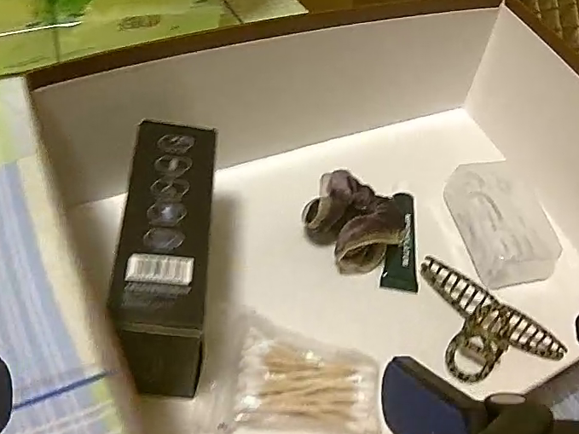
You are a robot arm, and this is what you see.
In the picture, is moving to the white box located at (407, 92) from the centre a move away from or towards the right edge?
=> towards
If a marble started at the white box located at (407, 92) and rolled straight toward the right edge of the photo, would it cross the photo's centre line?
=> no
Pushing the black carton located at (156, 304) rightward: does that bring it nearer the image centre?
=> yes
